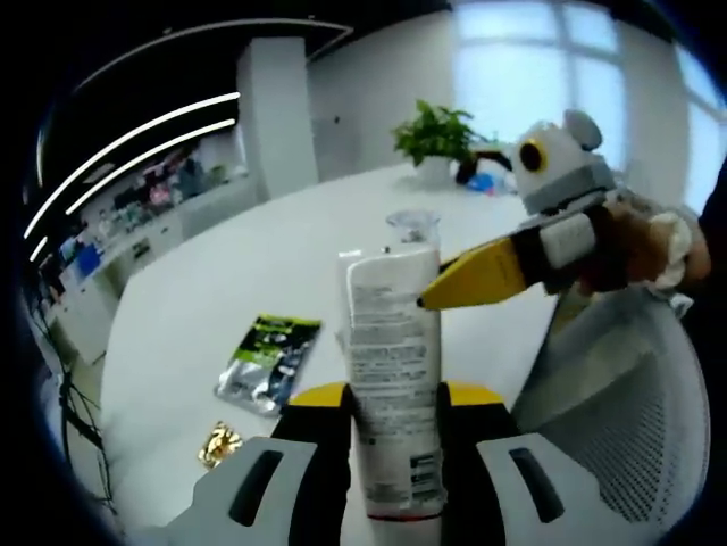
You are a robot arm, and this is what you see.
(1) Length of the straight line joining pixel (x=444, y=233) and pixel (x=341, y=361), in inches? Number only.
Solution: 15.3
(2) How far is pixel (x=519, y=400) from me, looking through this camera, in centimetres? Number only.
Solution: 22.4
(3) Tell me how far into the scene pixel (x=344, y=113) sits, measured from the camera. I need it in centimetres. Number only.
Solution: 248.4
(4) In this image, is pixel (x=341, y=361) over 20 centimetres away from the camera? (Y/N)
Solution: Y
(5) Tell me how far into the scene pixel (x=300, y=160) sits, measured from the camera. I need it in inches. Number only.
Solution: 96.9
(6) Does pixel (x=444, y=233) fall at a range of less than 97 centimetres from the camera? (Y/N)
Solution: Y
